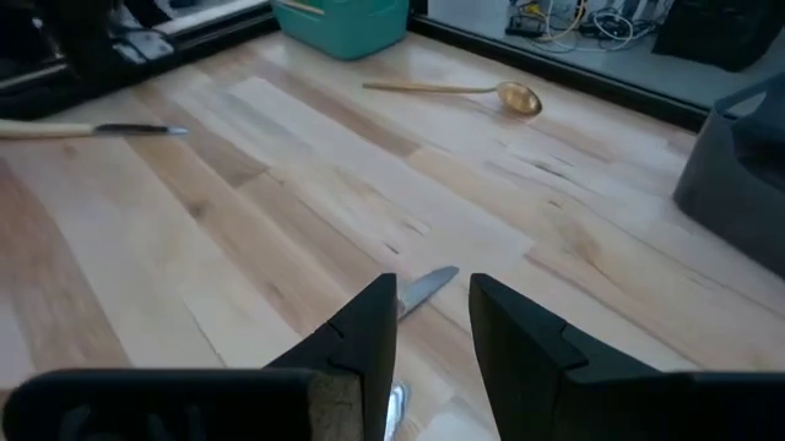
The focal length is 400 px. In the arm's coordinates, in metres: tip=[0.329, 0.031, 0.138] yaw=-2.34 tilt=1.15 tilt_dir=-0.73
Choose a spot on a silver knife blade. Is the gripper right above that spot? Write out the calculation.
Silver knife blade: pixel (425, 287)
Spot straight below the gripper: below the picture
Error right in the picture ~ -0.005 m
Error up in the picture ~ 0.103 m
Picture right, in the arm's axes = (cos(yaw), sin(yaw)) = (cos(-2.34), sin(-2.34)) = (-0.696, -0.718)
Picture up, in the arm's axes = (-sin(yaw), cos(yaw)) = (0.718, -0.696)
Move = error right * picture right + error up * picture up = -0.005 * (-0.696, -0.718) + 0.103 * (0.718, -0.696) = (0.077, -0.068) m
New position = tip + move = (0.329, 0.031) + (0.077, -0.068) = (0.406, -0.037) m
Distance to move = sqrt(0.077**2 + (-0.068)**2) = 0.103 m
Lined up (within 0.02 m)? 0.103 >= 0.02, so no
